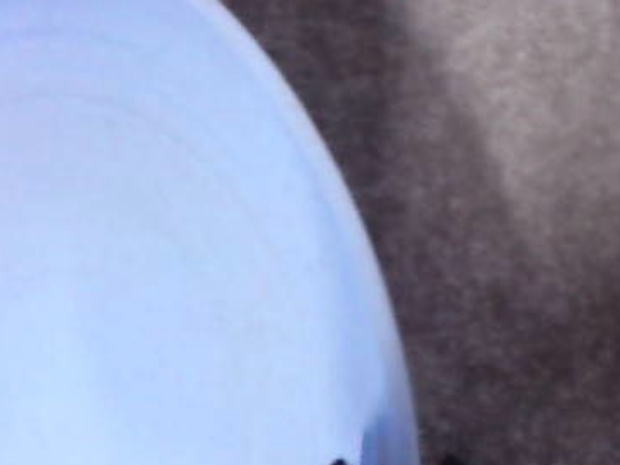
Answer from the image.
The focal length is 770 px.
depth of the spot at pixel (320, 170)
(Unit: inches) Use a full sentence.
The distance from the camera to the spot at pixel (320, 170) is 5.0 inches.

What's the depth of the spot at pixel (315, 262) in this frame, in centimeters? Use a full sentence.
The z-distance from the camera to the spot at pixel (315, 262) is 12.4 centimeters.

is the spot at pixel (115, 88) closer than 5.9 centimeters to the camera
No.

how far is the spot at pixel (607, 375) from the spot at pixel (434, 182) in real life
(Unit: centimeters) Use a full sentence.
Going straight from the spot at pixel (434, 182) to the spot at pixel (607, 375) covers 4.1 centimeters.

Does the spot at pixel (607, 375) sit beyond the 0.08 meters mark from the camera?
Yes.

